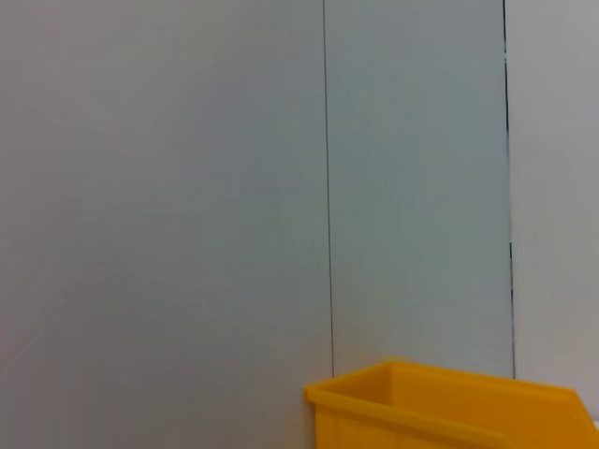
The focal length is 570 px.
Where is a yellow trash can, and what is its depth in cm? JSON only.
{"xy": [449, 412], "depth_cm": 55.3}
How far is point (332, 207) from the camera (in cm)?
54.6
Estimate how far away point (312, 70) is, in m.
0.527
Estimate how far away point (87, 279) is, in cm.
36.6
